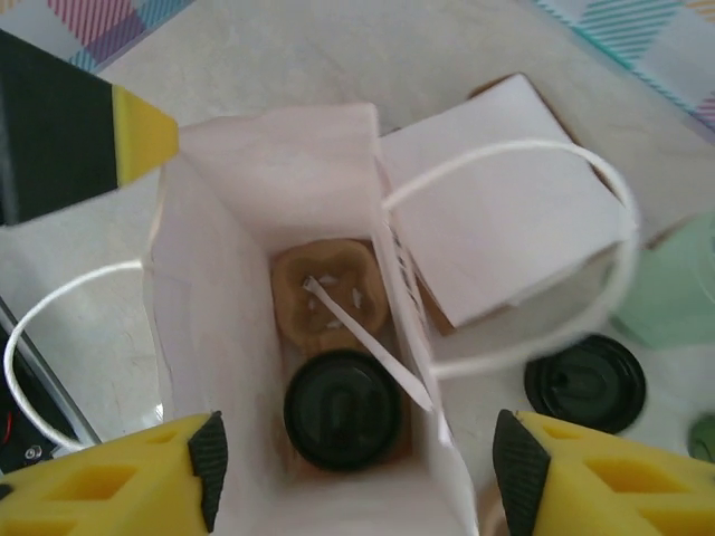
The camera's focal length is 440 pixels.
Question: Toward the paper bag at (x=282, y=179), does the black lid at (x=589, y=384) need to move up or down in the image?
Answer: up

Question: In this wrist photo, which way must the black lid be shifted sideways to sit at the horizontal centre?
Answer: left

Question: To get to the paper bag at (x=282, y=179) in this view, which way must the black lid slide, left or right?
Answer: left

